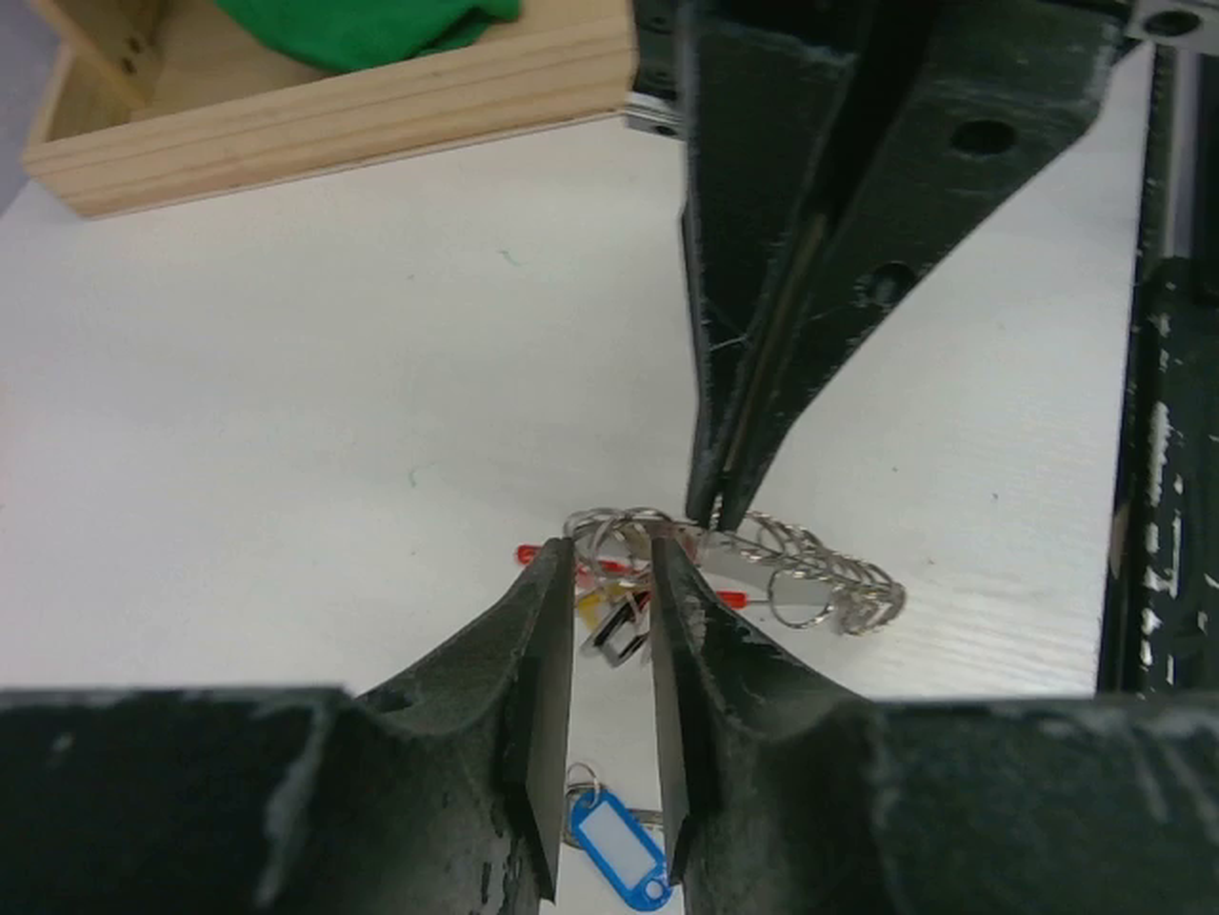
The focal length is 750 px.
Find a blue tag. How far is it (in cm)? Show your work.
Location: (619, 847)
Opposite edges: (600, 868), (646, 831)
Span in the image = sqrt((646 - 600)^2 + (868 - 831)^2) = 59 px
True span ≈ 2.2 cm
Depth = focal length * true span / span in the image = 750 * 2.2 / 59 = 28.0 cm
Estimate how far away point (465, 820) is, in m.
0.05
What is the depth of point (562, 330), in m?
0.38
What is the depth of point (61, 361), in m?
0.44
